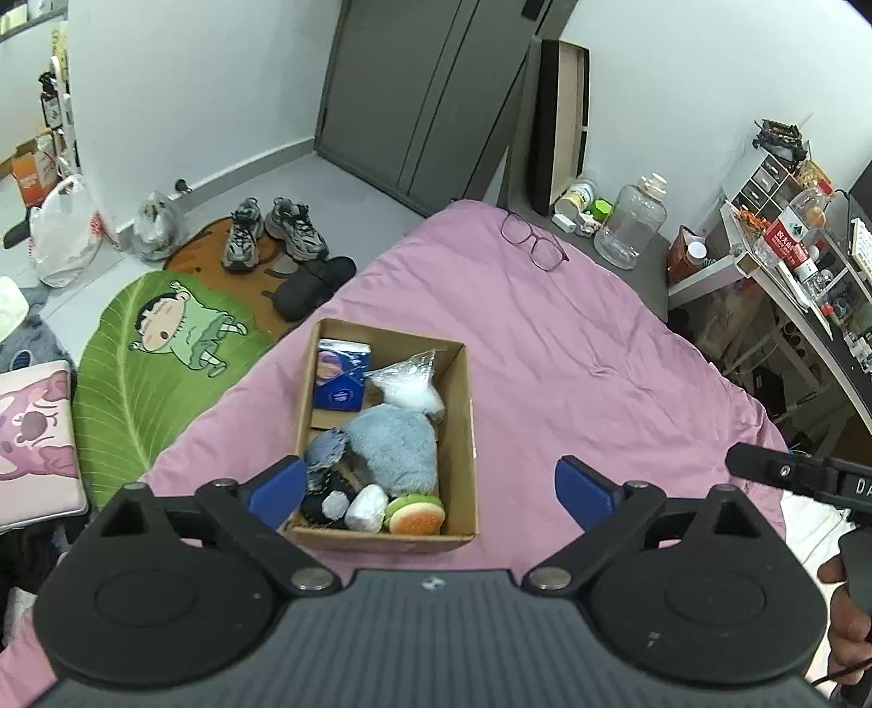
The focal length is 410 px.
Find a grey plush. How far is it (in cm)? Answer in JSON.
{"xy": [395, 441], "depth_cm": 35.3}
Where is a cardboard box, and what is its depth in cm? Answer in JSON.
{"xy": [455, 443], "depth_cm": 39.1}
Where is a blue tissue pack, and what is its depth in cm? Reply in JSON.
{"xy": [343, 362], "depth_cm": 38.8}
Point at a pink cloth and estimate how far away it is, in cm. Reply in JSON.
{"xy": [573, 367], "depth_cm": 56.2}
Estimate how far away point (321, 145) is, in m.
1.485
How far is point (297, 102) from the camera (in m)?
1.237
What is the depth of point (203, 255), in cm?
104.6
